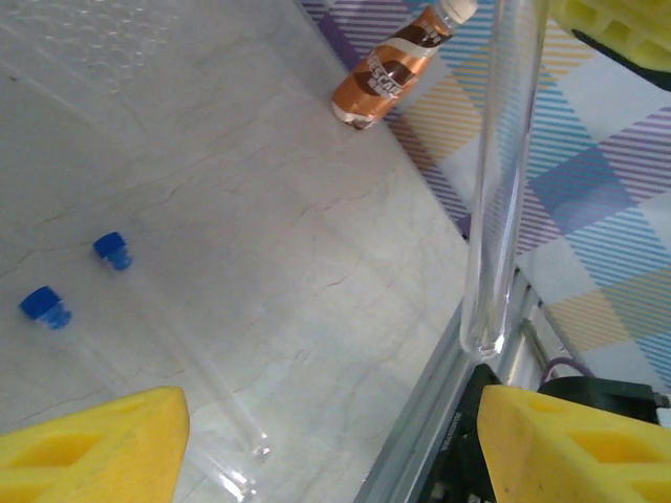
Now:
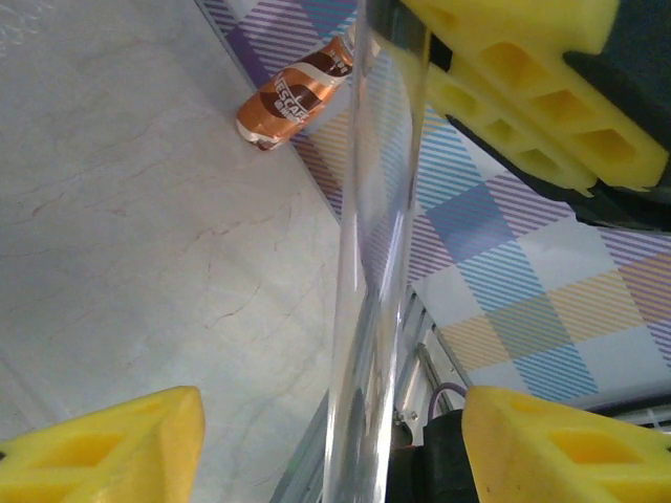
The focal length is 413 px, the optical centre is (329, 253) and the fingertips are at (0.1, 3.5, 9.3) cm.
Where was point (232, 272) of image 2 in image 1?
[335, 245]
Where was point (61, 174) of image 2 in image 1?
[189, 161]
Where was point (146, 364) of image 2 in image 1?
[265, 324]
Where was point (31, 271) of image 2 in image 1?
[173, 243]
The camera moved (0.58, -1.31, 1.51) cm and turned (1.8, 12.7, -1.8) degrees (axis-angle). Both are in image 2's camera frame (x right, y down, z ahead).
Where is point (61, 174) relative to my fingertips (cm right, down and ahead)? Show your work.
In image 1: (189, 161)
Lens distortion: small, but the shift is too small to rely on once the turn is undone
Estimated depth ≈ 26.3 cm
Right of the camera ≈ -17.3 cm
Down from the camera ≈ -5.1 cm
From the fingertips = (right, down, depth) − fingertips = (-17.3, -5.1, 26.3) − (0.1, 3.5, 9.3) = (-17.4, -8.6, 17.0) cm
Between the fingers? no
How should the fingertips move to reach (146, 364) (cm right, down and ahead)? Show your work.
In image 1: (265, 324)
Lens distortion: small
Without the rotation = (265, 324) rotated by (-1.8, -12.7, 1.8) degrees = (163, 339)
Disparity in y = 339 − 364 = -25 px
Pixels from centre = 339 − 253 = 86 px
Depth = (focal length × move down − pixels from centre × move ahead) ÷ disparity = (413 × (-1.31) − 86 × 1.51) ÷ (-25) = (-541.03 − 129.86) ÷ (-25) = -670.89 ÷ (-25) = 26.8 cm
Right of the camera ≈ -12.0 cm
Down from the camera ≈ 7.3 cm
From the fingertips = (right, down, depth) − fingertips = (-12.0, 7.3, 26.8) − (0.1, 3.5, 9.3) = (-12.1, 3.8, 17.5) cm
Between the fingers? no
